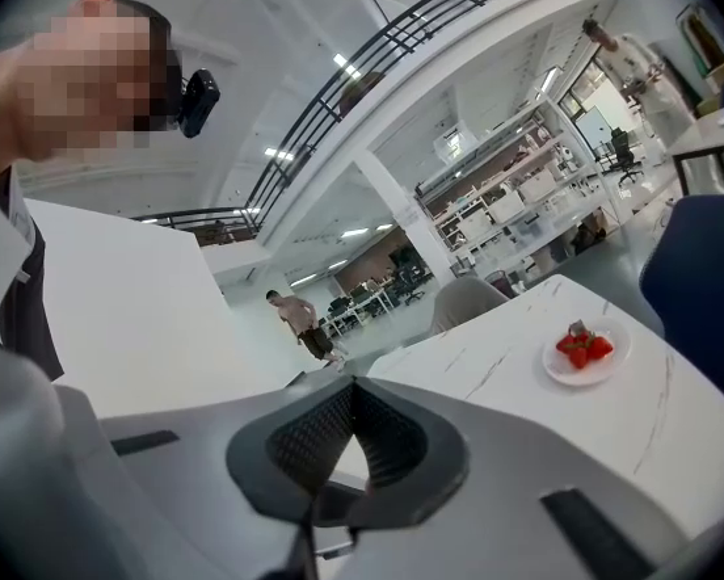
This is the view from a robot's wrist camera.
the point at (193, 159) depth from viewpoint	9.7 feet
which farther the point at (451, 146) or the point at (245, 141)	the point at (245, 141)
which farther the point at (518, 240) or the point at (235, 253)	the point at (235, 253)
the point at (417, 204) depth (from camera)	6.6 feet
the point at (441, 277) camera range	6.9 feet
